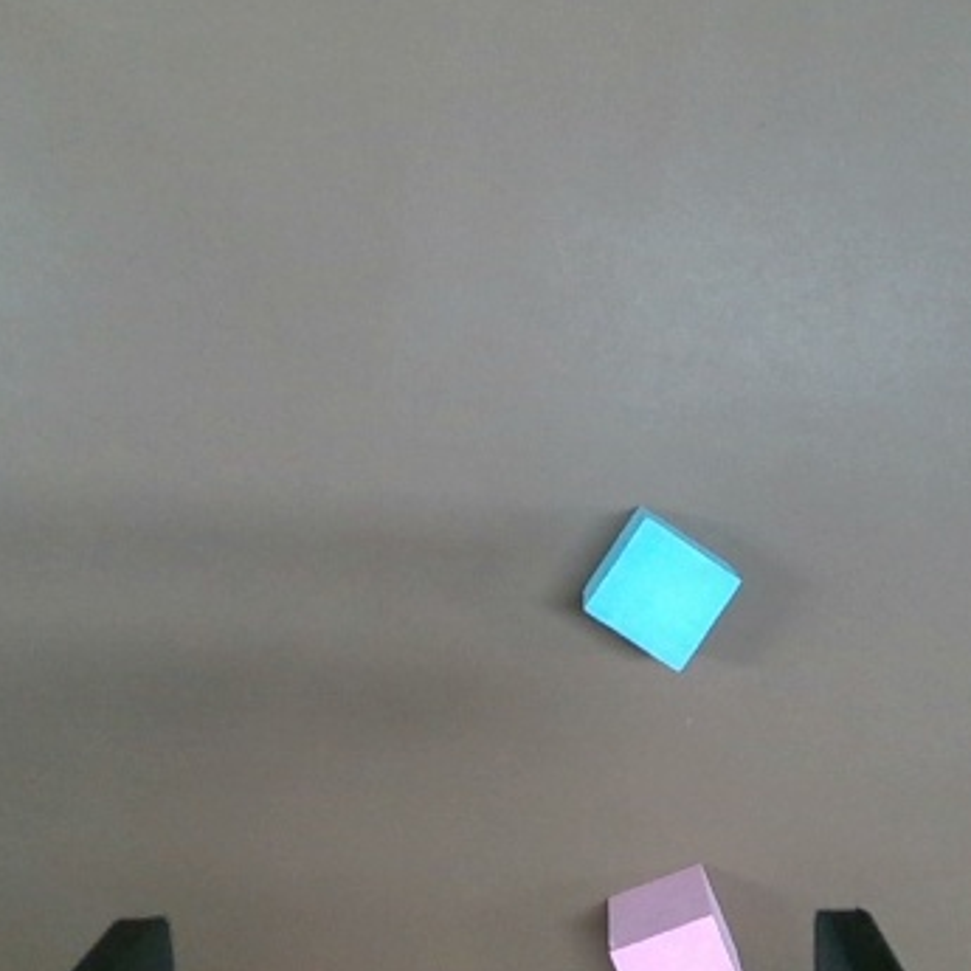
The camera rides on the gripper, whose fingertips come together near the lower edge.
The forward offset of the teal-blue foam cube at (659,589) from the gripper's fingertips along the gripper's pointing direction is 39.9 cm.
To center on the teal-blue foam cube at (659,589), the arm must translate right.
